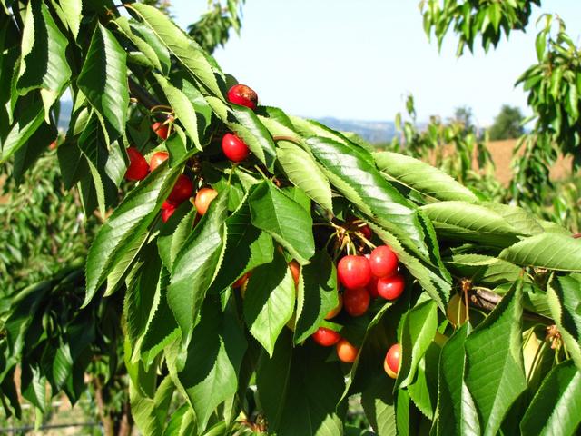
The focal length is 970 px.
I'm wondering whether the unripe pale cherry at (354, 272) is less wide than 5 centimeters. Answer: Yes
